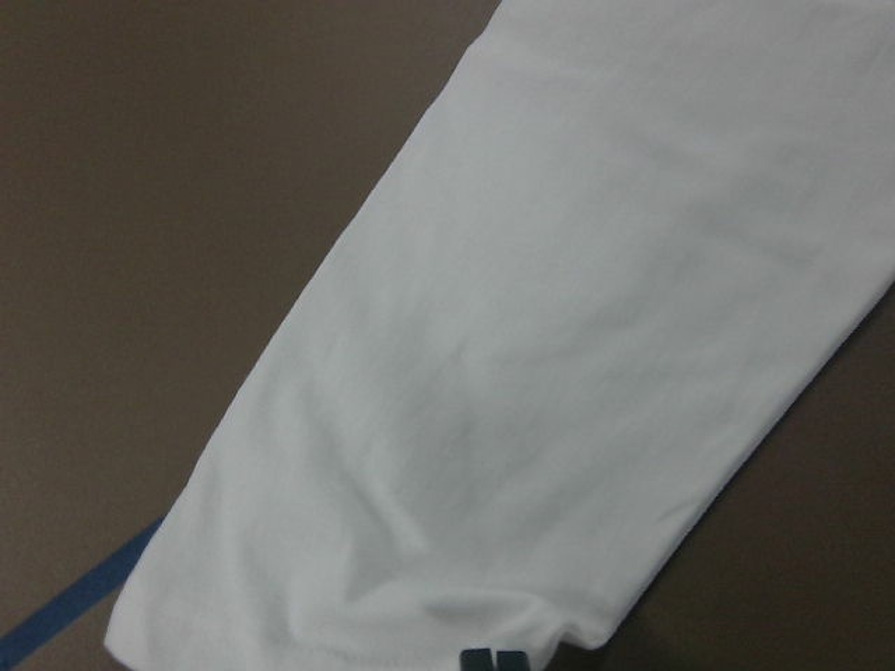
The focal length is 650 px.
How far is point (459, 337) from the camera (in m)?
0.21
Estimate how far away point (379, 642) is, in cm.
17.9
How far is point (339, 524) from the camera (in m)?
0.19
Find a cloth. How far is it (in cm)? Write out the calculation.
Location: (625, 236)
Edges: (350, 224), (726, 481)
Span in the image = sqrt((726 - 350)^2 + (481 - 224)^2) = 455 px
Real span: about 14.8 cm
Depth = focal length * real span / span in the image = 650 * 14.8 / 455 = 21.1 cm
